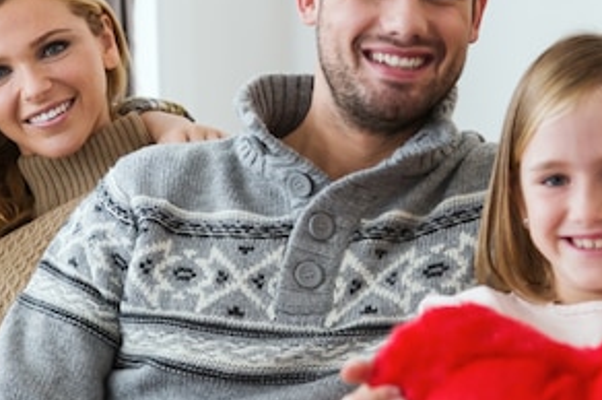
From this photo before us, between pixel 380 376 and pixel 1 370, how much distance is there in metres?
0.66

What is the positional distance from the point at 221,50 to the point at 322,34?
305 cm

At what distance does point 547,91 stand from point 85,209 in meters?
0.67

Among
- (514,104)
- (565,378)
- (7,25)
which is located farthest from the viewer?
(7,25)

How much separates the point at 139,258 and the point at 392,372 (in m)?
0.59

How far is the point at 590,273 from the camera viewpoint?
62.6 inches

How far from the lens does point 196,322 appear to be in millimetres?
1862

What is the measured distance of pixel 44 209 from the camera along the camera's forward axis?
2462mm

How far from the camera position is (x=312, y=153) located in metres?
2.06

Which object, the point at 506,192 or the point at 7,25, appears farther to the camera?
the point at 7,25

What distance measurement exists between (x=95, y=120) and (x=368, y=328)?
85cm

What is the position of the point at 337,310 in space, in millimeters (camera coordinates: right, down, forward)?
(42, 129, 1827)

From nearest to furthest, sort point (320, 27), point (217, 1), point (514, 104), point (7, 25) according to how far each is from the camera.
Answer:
1. point (514, 104)
2. point (320, 27)
3. point (7, 25)
4. point (217, 1)

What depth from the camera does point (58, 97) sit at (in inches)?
96.1

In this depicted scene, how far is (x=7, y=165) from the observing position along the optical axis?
255 centimetres

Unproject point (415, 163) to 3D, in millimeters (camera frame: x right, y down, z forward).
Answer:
(137, -43, 1888)

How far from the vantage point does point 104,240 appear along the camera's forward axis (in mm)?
1945

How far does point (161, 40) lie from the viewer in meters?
4.86

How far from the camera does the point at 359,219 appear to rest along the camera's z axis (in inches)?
73.9

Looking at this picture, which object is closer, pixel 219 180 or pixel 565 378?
pixel 565 378

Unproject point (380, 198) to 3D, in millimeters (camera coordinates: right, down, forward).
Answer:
(96, -1, 1897)

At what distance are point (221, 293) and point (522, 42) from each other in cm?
291

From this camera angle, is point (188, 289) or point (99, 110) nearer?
point (188, 289)
